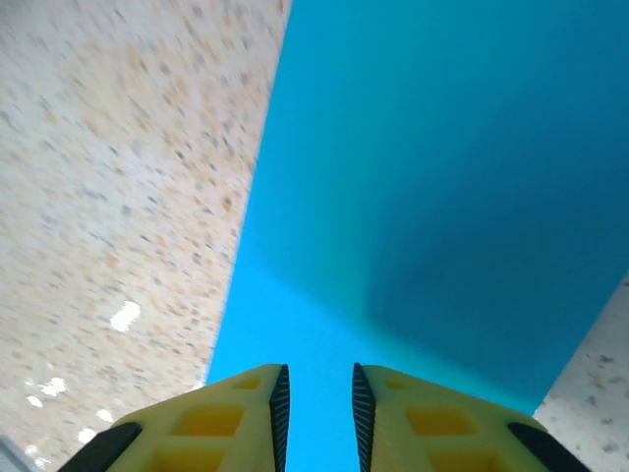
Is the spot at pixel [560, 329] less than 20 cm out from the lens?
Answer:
Yes
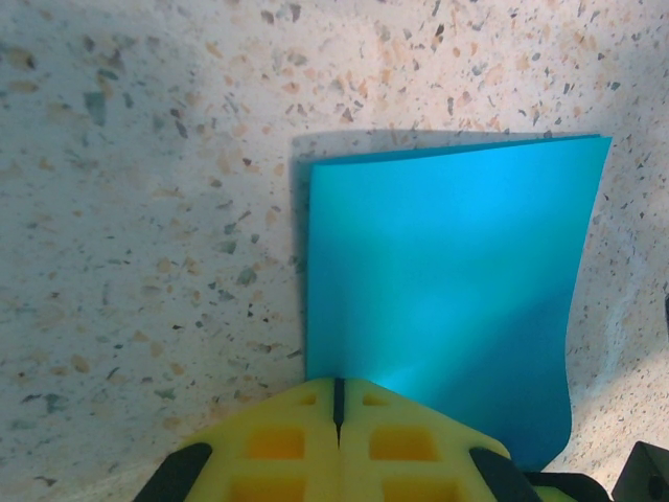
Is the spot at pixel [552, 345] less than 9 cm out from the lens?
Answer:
No
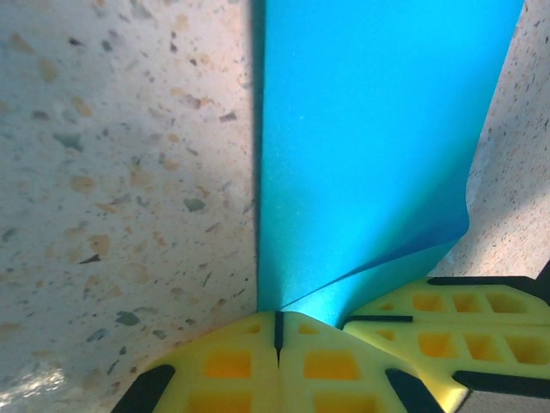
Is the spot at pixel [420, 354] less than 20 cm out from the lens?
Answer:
Yes
